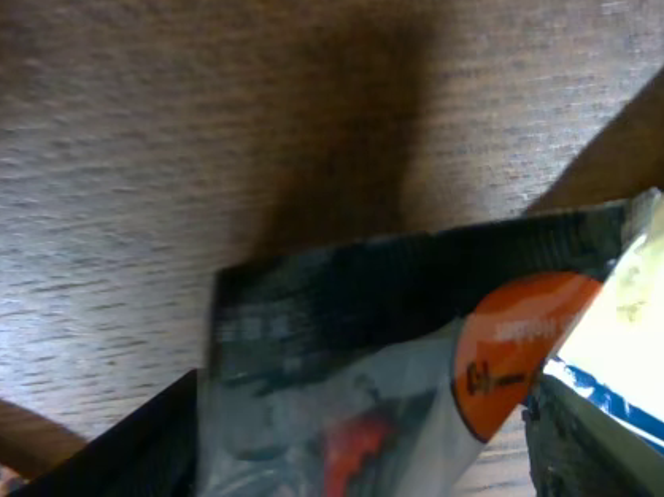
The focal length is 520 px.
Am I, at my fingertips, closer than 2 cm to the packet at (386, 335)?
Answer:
no
